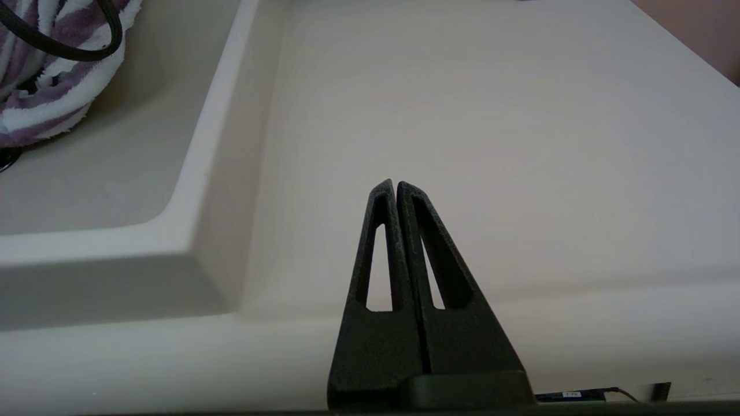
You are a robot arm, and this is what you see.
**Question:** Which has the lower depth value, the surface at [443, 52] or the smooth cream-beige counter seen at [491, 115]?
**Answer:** the smooth cream-beige counter seen at [491, 115]

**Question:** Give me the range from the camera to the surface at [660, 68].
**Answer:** 31.1 centimeters

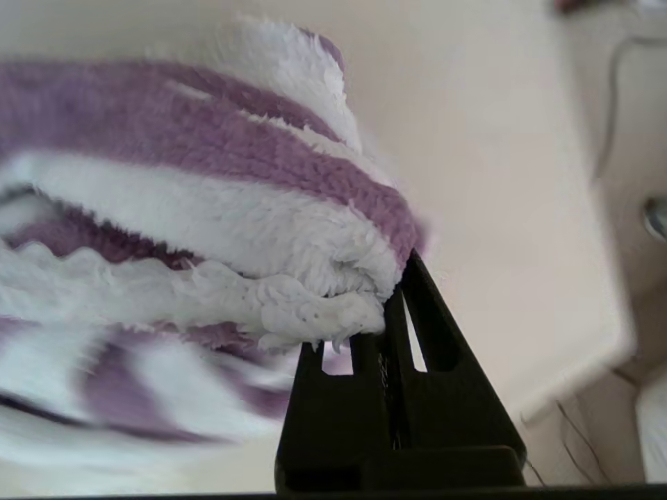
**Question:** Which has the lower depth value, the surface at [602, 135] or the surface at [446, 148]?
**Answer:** the surface at [446, 148]

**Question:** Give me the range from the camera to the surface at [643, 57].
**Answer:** 122.1 centimeters

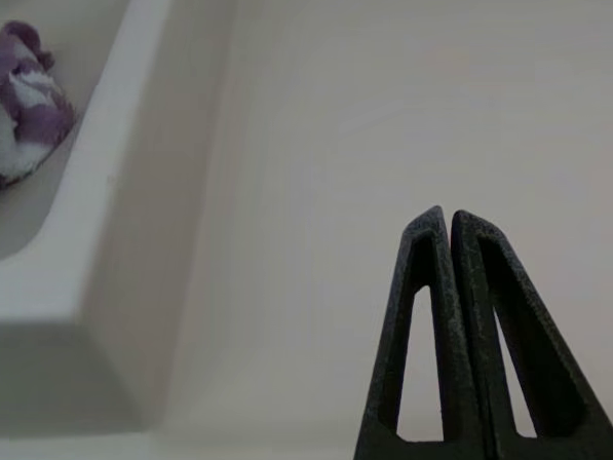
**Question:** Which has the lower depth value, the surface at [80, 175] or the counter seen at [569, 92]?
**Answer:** the surface at [80, 175]

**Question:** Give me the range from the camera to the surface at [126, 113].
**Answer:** 20.8 centimeters

